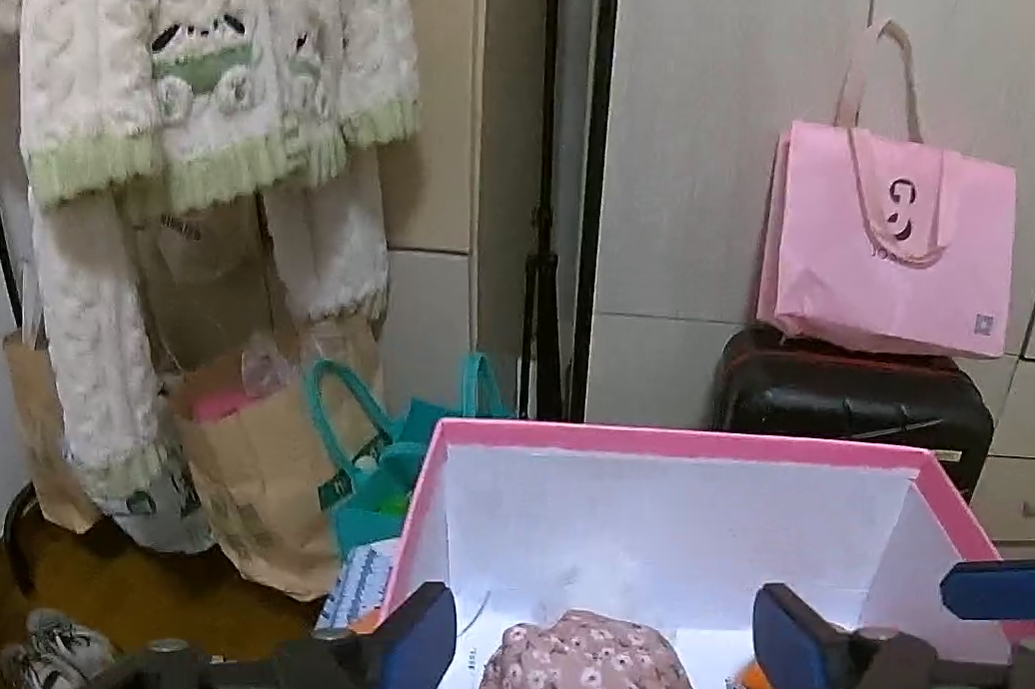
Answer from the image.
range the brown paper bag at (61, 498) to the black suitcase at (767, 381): 113.1 centimetres.
